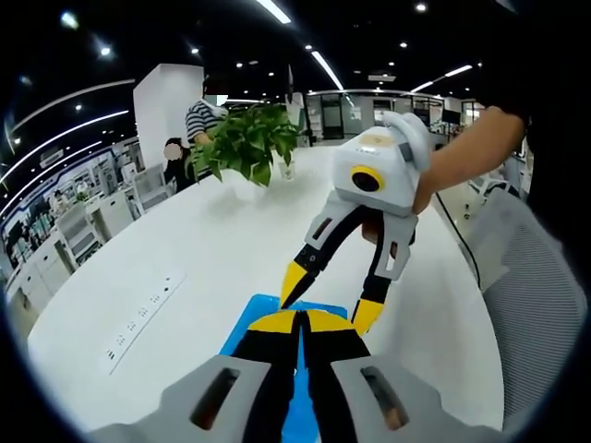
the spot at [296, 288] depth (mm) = 178
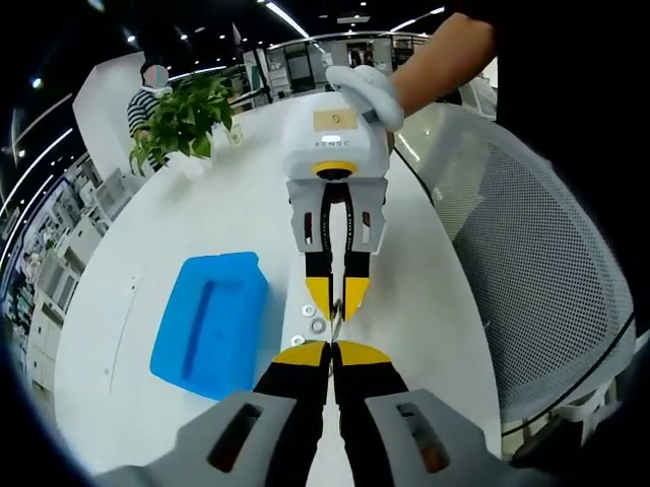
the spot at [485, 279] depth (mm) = 233
